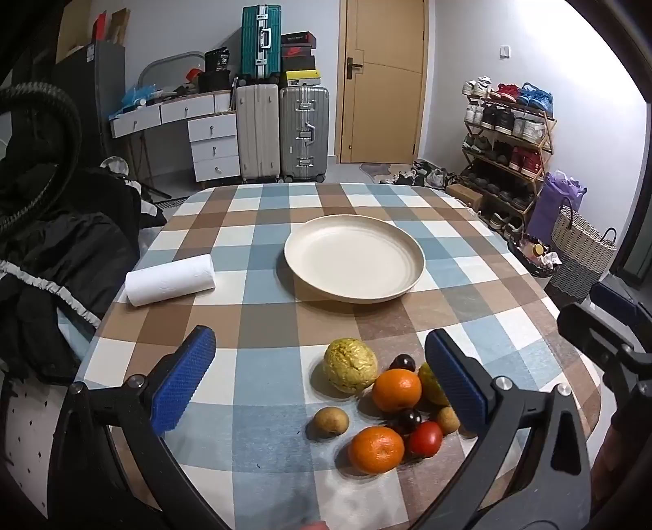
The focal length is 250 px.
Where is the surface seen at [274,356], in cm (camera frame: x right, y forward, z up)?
(-5.1, 25.3, -11.0)

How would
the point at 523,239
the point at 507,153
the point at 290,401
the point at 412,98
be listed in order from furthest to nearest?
the point at 412,98 > the point at 507,153 > the point at 523,239 > the point at 290,401

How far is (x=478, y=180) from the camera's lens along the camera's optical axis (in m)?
1.642

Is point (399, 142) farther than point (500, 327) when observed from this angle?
Yes

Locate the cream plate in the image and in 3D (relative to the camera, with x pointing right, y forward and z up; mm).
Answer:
[355, 261], at (53, 390, -8)

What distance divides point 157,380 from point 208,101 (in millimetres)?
1973

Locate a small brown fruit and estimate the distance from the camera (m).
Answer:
[329,422], 0.177 m

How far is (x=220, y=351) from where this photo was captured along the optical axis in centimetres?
25.0

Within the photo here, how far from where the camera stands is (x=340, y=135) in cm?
246.2

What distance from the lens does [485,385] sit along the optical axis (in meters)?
0.061

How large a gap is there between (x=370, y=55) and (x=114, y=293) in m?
2.797

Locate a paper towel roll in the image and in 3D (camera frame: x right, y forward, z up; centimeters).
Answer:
[170, 281], at (-19.4, 27.6, -3.2)

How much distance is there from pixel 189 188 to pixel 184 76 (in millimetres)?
1088

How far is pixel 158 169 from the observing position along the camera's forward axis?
1.960 meters

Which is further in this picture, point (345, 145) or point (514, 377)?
point (345, 145)

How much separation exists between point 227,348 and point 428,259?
1.143 ft

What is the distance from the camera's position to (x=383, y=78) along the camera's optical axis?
2.101 meters

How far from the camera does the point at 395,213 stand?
21.32 inches

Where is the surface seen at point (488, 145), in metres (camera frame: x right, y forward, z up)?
(1.317, 1.497, 0.868)

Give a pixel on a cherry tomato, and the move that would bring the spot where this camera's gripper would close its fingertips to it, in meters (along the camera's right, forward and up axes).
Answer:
(424, 438), offset (0.088, 0.026, -0.121)

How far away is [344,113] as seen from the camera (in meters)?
2.304

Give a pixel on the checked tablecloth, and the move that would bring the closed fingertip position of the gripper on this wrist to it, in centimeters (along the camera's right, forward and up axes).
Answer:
(264, 326), offset (-6.8, 15.4, -4.9)

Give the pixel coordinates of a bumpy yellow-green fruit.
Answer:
(349, 365)
